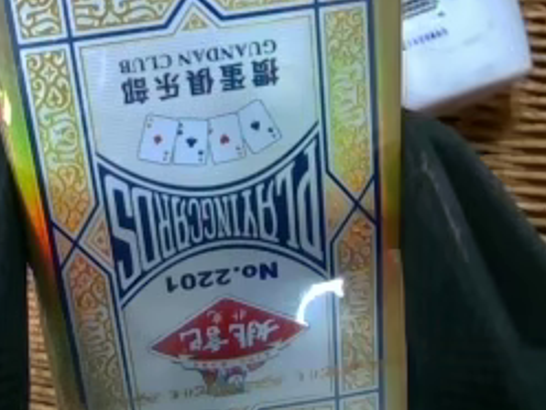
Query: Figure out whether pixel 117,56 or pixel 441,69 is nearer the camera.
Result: Pixel 117,56
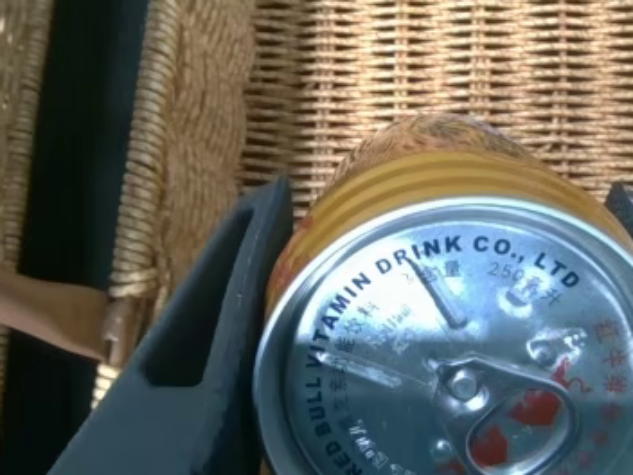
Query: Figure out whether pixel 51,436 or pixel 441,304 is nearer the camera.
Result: Pixel 441,304
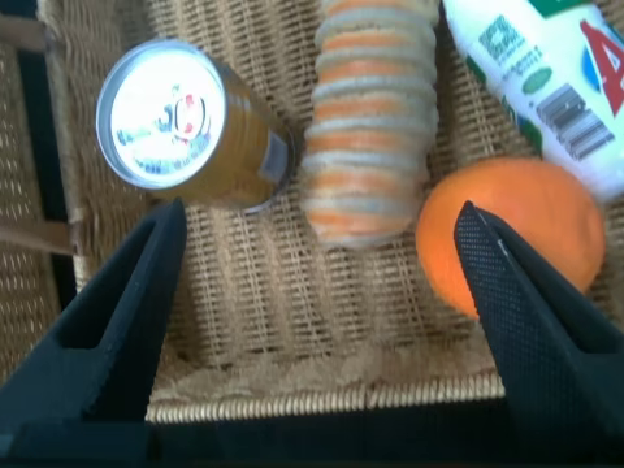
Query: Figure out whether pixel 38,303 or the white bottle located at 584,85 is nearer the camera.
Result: The white bottle located at 584,85
